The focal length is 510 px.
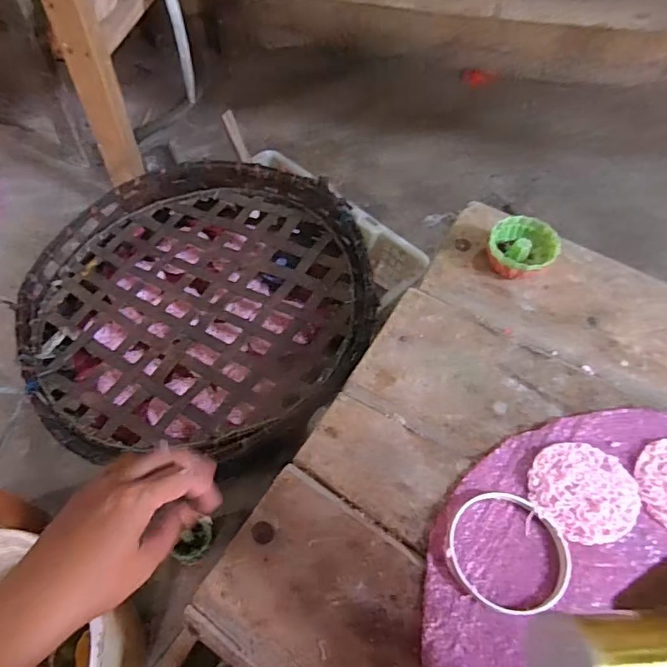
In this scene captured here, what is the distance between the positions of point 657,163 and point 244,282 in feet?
3.373

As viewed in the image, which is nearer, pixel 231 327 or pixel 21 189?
pixel 231 327

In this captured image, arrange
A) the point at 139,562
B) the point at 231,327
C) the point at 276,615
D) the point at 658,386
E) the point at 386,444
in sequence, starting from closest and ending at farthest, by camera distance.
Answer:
the point at 139,562, the point at 276,615, the point at 386,444, the point at 658,386, the point at 231,327

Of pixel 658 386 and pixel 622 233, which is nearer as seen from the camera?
pixel 658 386

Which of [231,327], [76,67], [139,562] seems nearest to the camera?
[139,562]

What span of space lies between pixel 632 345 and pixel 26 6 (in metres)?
1.025

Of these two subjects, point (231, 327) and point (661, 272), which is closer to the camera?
point (231, 327)

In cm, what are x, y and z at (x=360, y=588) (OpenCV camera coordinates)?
(1.9, 19.7, 37.5)

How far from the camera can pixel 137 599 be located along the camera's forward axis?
2.043ft

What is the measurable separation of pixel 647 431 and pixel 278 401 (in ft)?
1.088

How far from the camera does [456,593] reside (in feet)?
1.249

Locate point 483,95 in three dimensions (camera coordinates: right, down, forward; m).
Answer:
(0.337, -0.551, 1.344)

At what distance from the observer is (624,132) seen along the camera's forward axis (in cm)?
125.4

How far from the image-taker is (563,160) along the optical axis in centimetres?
124.8

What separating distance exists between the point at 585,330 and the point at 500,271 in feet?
0.316

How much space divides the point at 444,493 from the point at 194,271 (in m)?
0.436

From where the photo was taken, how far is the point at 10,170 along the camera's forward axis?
1087 millimetres

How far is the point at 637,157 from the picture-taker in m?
1.250

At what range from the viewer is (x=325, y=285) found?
62.6cm

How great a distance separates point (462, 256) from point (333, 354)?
16.6 centimetres

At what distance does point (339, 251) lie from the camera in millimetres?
654

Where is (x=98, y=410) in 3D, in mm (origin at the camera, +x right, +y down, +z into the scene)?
(-271, 89, 539)

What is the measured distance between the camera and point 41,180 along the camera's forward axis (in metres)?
1.092
